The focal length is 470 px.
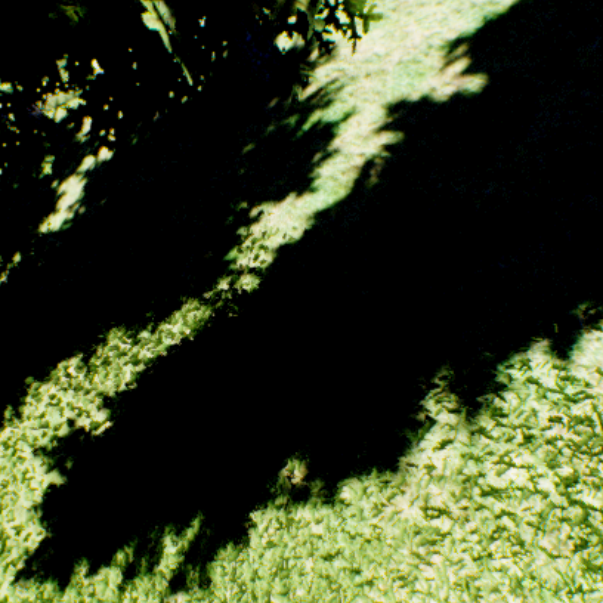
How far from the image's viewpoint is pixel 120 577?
12.8 feet

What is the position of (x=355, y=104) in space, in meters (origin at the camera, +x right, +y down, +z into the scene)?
(0.59, -2.36, 6.21)

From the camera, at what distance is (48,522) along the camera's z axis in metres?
4.56

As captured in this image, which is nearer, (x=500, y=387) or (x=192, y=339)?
(x=500, y=387)

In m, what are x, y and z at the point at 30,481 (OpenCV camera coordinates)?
(-3.24, 2.14, 5.05)

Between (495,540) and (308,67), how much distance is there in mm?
6215

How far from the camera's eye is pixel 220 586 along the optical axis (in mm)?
3461

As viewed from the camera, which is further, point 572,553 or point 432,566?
point 432,566

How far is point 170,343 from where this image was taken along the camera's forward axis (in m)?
5.40

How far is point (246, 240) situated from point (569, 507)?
431 centimetres

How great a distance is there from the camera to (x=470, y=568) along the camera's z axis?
2.98 metres

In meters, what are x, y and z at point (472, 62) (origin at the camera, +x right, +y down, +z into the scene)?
(1.73, -2.47, 5.61)

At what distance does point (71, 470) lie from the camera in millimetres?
4853

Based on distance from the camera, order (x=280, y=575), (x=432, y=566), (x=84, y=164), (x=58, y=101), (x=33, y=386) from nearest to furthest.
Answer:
(x=432, y=566) < (x=280, y=575) < (x=33, y=386) < (x=84, y=164) < (x=58, y=101)

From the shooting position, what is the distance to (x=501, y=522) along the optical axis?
310cm

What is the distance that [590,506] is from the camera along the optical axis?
2935 millimetres

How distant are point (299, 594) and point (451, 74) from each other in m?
5.37

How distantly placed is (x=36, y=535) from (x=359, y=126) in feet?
19.4

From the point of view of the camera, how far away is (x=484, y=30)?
5723mm

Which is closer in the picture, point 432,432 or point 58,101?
point 432,432

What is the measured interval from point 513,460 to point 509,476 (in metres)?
0.11

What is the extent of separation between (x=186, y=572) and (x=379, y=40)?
21.2ft

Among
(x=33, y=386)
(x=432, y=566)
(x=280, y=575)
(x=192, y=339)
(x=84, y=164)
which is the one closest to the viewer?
(x=432, y=566)
